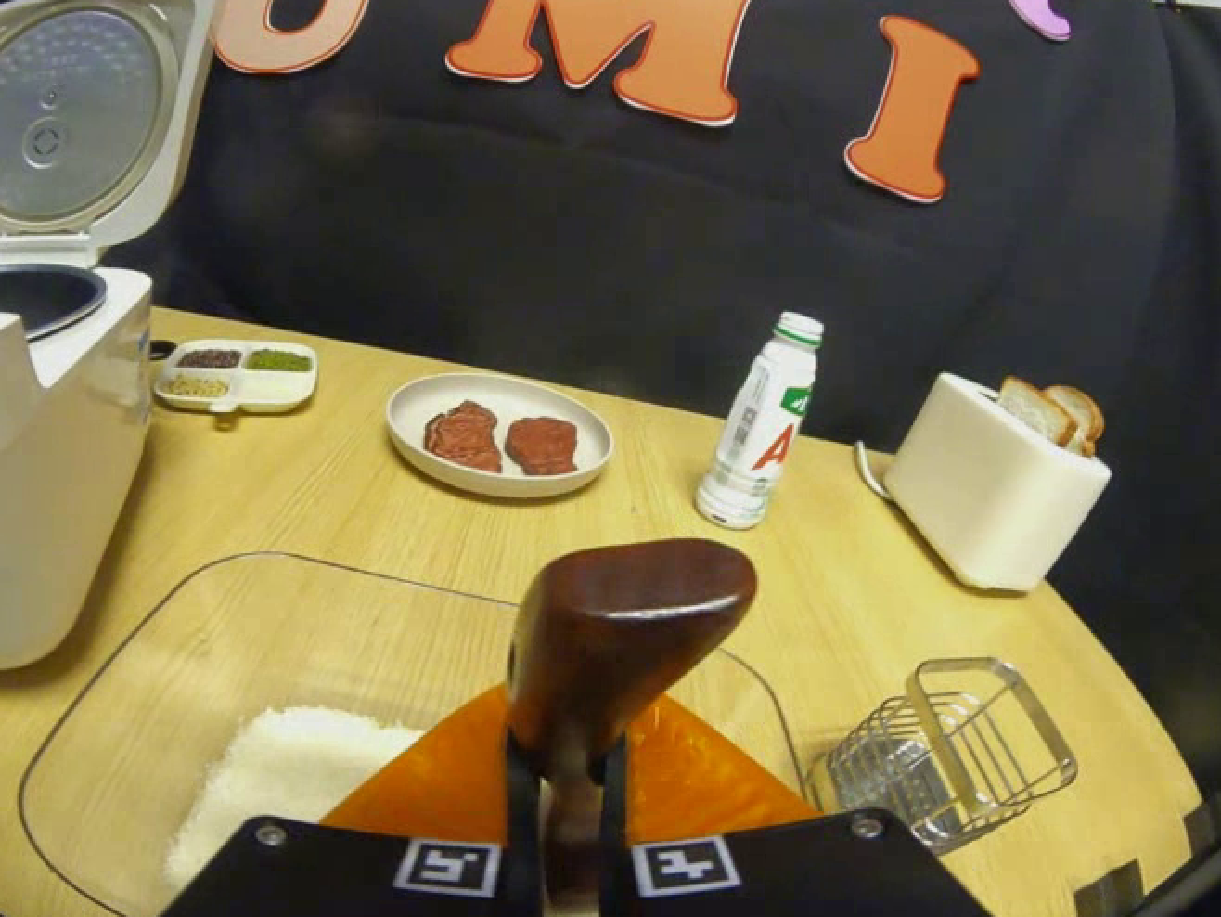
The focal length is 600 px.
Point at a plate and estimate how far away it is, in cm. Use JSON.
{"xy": [511, 398], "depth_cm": 62.7}
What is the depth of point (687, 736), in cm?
10.8
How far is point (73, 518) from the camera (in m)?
0.21
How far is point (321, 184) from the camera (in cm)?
71.0
